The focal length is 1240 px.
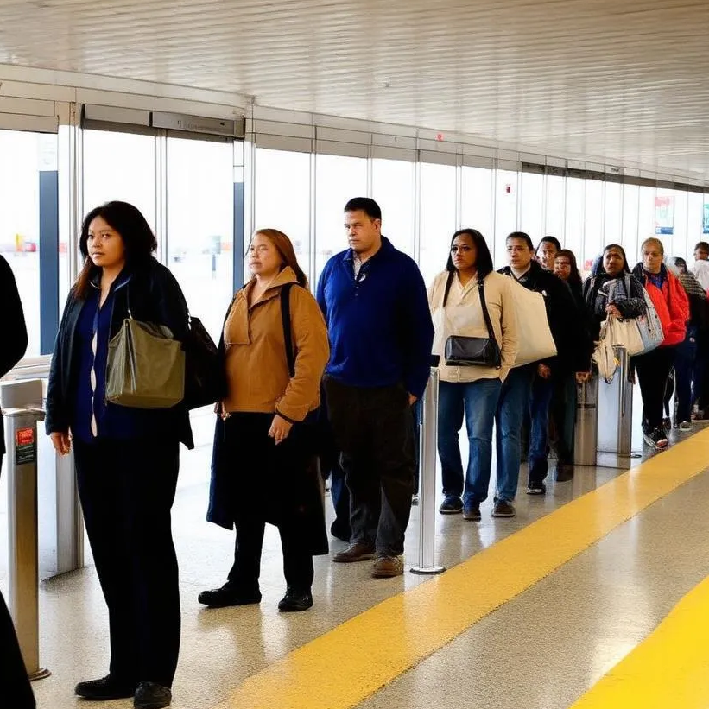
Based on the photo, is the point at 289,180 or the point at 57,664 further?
the point at 289,180

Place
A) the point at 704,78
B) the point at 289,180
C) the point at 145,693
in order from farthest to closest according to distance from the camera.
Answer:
the point at 289,180
the point at 704,78
the point at 145,693

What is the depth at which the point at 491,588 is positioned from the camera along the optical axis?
5921 mm

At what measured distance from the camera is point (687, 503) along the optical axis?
26.4 ft

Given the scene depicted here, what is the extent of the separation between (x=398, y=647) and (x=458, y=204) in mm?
12139

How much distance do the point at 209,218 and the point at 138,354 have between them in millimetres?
8871

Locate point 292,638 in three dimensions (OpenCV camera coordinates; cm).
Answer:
(-26, 118, 515)

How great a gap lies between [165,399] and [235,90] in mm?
7630

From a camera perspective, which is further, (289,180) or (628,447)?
(289,180)

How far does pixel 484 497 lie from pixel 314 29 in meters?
3.18

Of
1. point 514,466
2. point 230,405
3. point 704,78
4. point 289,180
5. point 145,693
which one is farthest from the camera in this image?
point 289,180

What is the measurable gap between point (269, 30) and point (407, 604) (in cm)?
412

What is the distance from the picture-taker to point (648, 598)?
5712mm

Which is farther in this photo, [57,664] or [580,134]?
[580,134]

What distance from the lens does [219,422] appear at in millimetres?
5481

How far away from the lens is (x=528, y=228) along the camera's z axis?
1886 cm

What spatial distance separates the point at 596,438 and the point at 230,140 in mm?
5043

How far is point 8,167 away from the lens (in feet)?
34.5

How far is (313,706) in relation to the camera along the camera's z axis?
429 cm

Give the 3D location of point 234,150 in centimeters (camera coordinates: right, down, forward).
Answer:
(-121, -206, 1258)

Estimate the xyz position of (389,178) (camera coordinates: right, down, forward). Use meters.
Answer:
(0.44, -2.18, 15.40)

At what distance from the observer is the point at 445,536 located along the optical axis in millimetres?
7123

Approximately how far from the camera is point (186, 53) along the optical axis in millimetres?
9105
